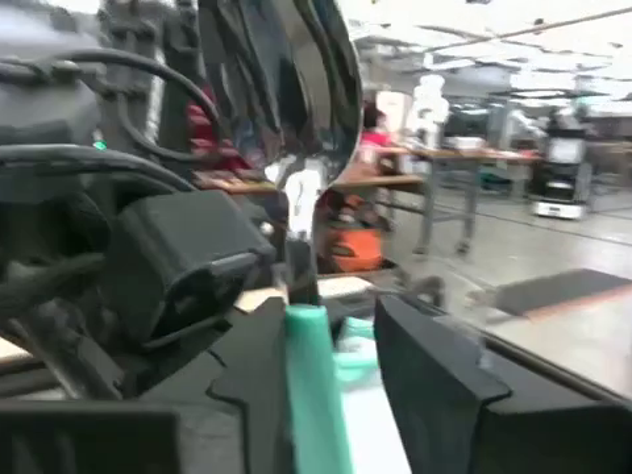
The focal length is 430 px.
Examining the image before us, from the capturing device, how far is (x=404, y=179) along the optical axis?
362.5cm

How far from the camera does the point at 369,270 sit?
10.860ft

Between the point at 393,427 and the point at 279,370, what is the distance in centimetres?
39.4

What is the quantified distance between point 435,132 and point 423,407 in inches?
145.97

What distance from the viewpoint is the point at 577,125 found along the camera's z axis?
5385 mm

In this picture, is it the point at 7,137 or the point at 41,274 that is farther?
the point at 41,274

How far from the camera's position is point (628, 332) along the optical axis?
2644 millimetres

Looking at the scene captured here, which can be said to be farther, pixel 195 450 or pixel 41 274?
pixel 41 274

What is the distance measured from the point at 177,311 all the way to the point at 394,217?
465.6 centimetres

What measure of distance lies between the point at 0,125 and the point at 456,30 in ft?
18.810

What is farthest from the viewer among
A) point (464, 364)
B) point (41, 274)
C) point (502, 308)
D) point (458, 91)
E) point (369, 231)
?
point (458, 91)

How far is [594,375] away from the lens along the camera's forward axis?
2175mm

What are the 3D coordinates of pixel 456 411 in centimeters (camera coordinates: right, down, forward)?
(2.1, 2.7, 6.7)

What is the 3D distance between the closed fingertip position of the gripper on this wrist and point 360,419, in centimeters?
37.6

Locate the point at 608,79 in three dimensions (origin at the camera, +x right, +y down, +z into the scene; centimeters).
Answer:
(341.3, -184.2, 518.6)

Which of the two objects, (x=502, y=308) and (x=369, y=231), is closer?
(x=502, y=308)

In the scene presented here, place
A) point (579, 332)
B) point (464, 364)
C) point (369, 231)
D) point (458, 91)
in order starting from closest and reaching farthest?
point (464, 364) < point (579, 332) < point (369, 231) < point (458, 91)

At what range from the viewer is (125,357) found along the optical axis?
0.158 metres

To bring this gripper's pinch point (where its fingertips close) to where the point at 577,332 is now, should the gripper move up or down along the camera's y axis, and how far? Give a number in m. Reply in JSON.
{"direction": "down", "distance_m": 0.549}

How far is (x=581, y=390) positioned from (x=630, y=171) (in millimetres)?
5965

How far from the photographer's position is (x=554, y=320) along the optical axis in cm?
276.9

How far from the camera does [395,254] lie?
12.896 ft

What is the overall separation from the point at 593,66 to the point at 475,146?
2.616 meters

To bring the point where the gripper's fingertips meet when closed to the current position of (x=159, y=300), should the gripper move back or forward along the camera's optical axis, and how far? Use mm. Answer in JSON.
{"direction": "forward", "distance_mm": 32}

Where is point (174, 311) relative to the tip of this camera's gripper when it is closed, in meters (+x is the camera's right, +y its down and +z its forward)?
(-0.054, 0.008, 0.041)

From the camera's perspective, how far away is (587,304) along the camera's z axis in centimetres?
301.2

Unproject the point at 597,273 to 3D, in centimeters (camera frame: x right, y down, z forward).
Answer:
(230.3, 29.8, 363.9)
